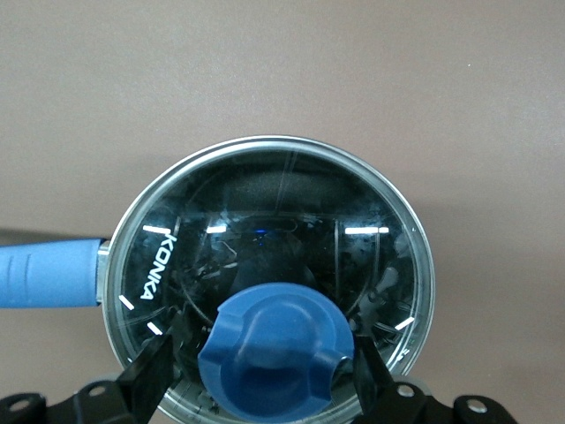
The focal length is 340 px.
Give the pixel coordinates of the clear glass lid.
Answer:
[291, 222]

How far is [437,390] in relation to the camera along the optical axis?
0.292 m

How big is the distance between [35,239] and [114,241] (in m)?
0.134

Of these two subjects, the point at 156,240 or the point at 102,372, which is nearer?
the point at 156,240

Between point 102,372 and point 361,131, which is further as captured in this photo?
point 102,372

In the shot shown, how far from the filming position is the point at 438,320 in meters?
0.281

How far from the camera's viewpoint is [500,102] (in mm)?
251

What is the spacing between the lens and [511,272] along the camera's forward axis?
0.907ft

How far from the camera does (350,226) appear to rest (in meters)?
0.173

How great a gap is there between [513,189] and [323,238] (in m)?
0.186

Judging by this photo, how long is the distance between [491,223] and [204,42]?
0.253 m

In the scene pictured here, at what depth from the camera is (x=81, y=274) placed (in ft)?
0.595

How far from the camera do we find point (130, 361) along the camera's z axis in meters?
0.179

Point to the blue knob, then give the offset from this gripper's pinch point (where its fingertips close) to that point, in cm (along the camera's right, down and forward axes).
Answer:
(274, 349), offset (0.6, -1.1, -3.2)

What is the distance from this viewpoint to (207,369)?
130 millimetres

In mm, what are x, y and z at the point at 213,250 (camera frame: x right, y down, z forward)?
(-35, 17, 166)

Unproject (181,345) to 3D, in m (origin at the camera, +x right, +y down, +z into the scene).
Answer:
(-0.053, 0.066, 0.173)

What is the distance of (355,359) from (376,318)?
0.040 m

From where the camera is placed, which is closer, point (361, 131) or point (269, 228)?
point (269, 228)
